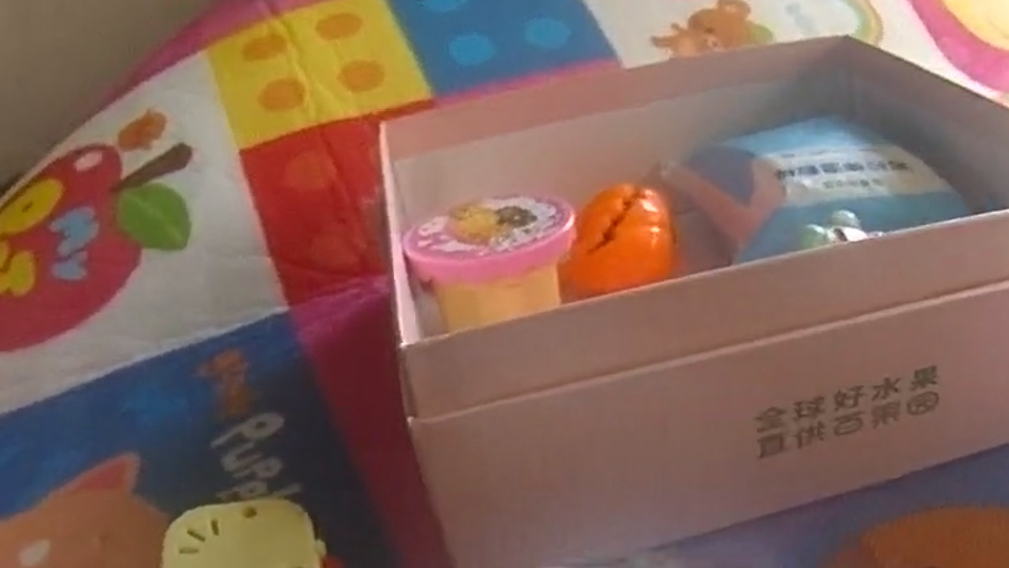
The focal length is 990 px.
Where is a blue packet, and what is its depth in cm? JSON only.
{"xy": [828, 183], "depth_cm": 31.4}
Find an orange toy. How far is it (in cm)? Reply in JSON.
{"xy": [626, 238], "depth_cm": 33.5}
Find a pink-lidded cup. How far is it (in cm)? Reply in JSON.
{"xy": [491, 256], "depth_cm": 29.9}
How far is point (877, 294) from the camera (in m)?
0.223
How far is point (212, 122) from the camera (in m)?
0.427
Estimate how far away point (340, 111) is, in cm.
44.0
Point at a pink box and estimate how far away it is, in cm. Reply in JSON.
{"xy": [782, 408], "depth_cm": 23.0}
